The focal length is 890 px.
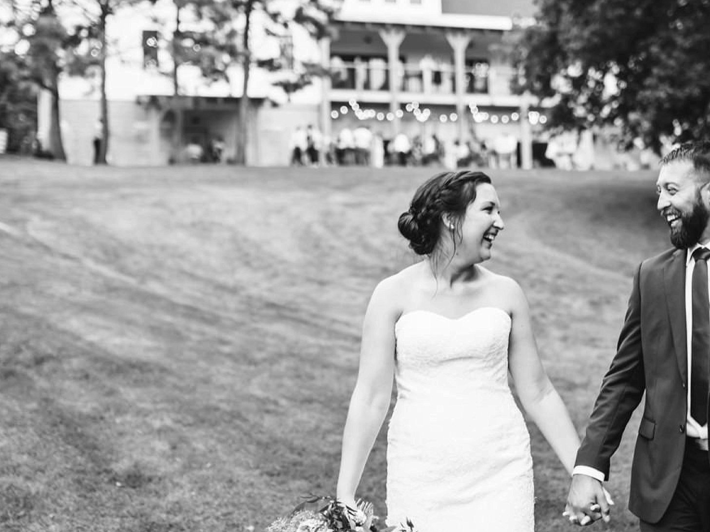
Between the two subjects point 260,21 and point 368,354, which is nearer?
point 368,354

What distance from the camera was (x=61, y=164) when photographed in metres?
27.6

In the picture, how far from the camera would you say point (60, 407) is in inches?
322

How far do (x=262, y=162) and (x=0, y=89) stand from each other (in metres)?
11.0

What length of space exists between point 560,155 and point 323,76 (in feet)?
45.3

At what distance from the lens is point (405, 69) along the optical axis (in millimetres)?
42072

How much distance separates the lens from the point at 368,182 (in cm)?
2459

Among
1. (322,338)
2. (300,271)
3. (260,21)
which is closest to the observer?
(322,338)

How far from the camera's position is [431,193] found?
3.71 metres

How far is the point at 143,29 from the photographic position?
35483 mm

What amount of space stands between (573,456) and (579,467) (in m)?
0.15

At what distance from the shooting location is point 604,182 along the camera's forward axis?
26.6 metres

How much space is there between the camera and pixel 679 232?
3.38 m

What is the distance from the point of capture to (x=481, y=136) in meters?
42.8

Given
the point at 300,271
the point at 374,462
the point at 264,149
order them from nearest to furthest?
the point at 374,462, the point at 300,271, the point at 264,149

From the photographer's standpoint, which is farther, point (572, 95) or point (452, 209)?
point (572, 95)

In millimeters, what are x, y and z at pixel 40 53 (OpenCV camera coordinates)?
(-9825, -6658, 28707)

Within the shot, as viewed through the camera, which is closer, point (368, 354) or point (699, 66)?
point (368, 354)

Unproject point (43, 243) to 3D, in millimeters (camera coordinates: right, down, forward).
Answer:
(-5449, -400, 16065)

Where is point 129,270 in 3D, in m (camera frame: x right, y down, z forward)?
(-3.77, 0.08, 15.28)

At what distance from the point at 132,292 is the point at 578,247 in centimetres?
961

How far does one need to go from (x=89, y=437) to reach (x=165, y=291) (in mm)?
6462

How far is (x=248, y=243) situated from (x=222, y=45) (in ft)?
42.8
